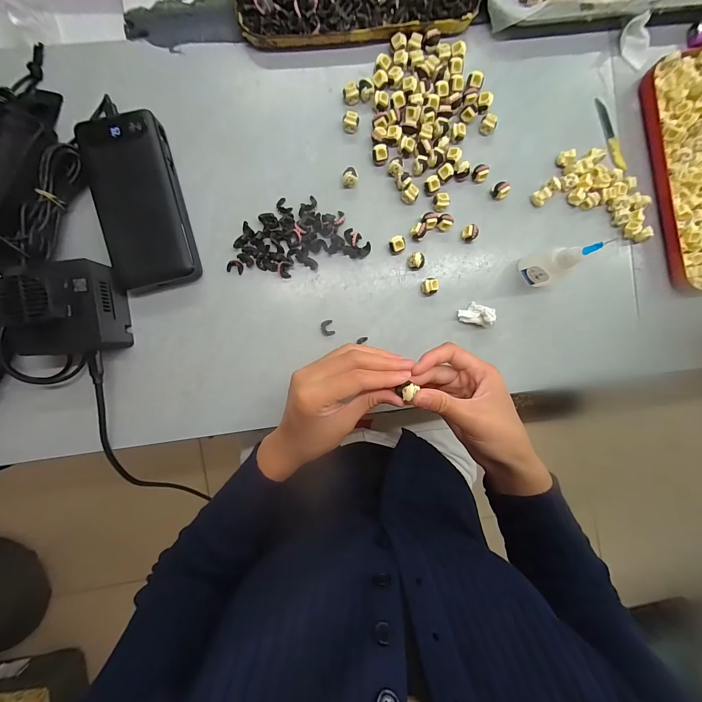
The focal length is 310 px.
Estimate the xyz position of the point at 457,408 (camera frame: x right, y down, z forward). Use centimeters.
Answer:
(8.5, 4.6, 24.6)

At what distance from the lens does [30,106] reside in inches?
11.42

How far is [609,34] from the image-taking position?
1.088 ft

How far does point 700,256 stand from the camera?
32.6cm

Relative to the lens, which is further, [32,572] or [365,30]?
[32,572]

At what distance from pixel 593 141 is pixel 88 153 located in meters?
0.504

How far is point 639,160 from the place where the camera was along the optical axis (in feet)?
1.096

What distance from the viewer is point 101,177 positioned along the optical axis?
11.16 inches

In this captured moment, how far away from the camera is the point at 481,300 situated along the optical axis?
33.1 centimetres

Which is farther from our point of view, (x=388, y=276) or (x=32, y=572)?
(x=32, y=572)

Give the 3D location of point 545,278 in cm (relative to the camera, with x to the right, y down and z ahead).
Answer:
(19.4, -7.2, 30.8)

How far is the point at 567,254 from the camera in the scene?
27.2cm

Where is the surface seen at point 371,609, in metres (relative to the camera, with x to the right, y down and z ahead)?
(0.013, 0.166, 0.197)

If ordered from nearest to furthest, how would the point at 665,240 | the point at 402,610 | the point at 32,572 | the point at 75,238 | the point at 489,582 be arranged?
the point at 402,610 < the point at 489,582 < the point at 75,238 < the point at 665,240 < the point at 32,572

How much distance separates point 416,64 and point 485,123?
9.1cm

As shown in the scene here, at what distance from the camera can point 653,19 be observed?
0.318 meters

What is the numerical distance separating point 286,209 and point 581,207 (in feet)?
1.032

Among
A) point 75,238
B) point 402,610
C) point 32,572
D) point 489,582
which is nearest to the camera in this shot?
point 402,610

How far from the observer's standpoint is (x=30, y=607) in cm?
124.3

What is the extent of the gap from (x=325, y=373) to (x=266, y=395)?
0.373 ft

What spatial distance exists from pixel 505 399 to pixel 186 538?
0.339 metres

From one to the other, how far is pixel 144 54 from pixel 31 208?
18.8 centimetres

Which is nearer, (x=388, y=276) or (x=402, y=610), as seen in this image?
(x=402, y=610)
